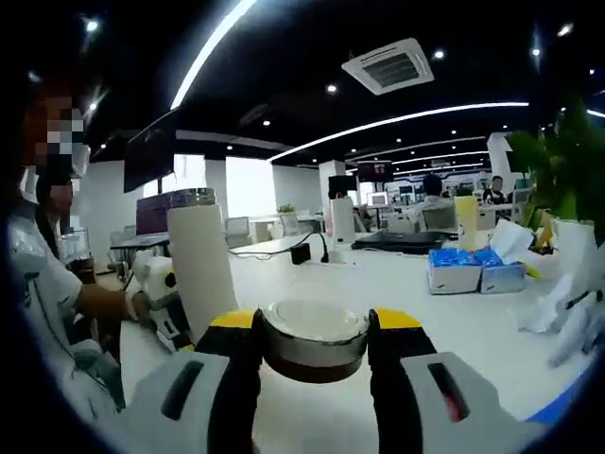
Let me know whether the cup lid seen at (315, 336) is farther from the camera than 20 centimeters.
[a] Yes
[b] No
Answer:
b
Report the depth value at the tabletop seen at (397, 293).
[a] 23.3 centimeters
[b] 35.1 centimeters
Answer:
b
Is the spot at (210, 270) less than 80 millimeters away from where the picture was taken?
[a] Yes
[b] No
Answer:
b
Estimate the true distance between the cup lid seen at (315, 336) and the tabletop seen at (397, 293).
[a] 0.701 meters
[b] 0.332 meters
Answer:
b
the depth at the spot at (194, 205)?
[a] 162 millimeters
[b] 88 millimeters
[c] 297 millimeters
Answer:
a
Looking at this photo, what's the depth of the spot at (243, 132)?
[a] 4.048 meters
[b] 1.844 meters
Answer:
a
